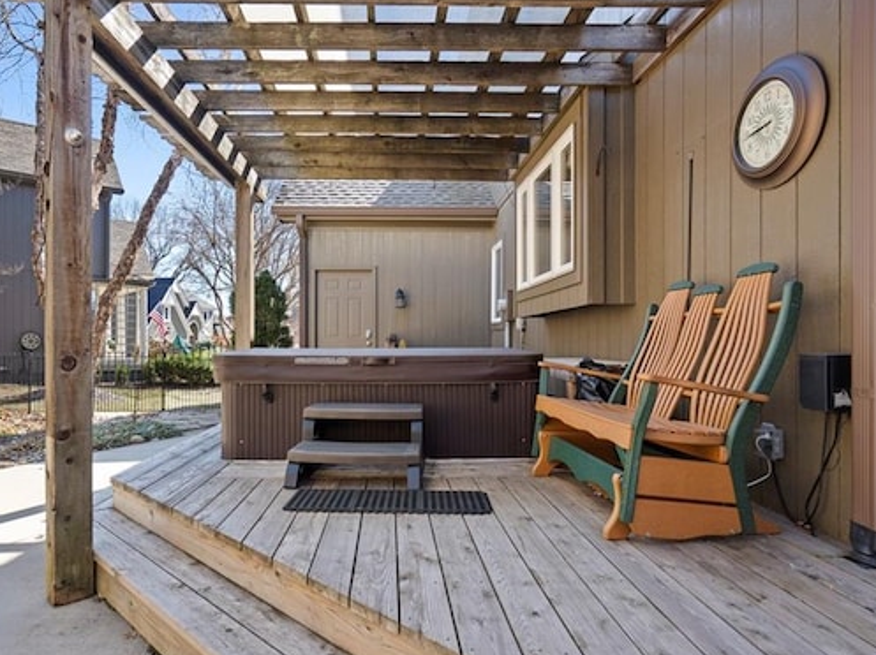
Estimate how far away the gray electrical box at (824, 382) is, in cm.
192.6
